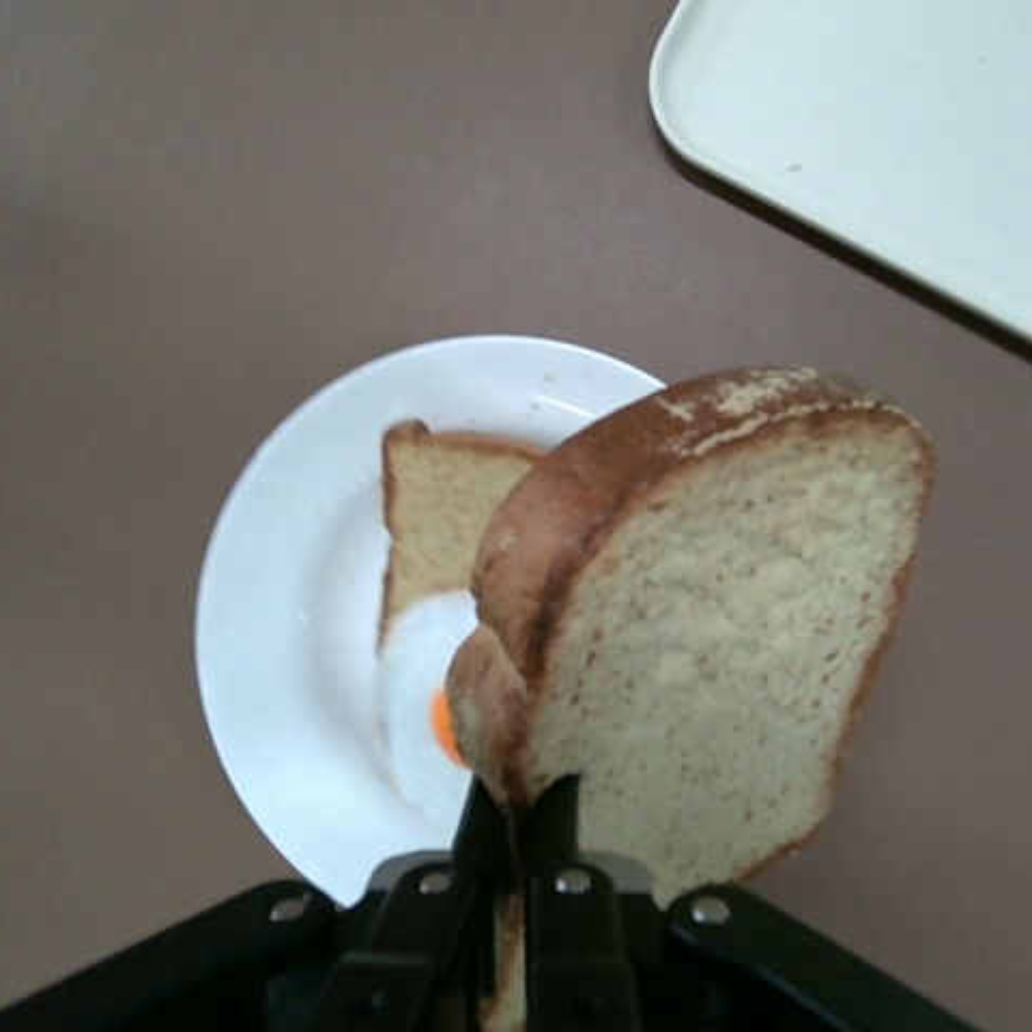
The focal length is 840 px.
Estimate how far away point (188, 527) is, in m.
0.334
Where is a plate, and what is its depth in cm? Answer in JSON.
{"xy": [289, 596], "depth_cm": 29.9}
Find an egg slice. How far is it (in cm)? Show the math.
Pixel: (428, 768)
Edge pixels: (420, 810), (429, 595)
Size in pixels = √((429 - 420)² + (810 - 595)²) = 215 px
True size ≈ 7.9 cm
Depth = focal length · true size / size in pixels = 840 · 7.9 / 215 = 30.9 cm
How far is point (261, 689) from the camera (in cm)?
29.7
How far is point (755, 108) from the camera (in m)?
0.317
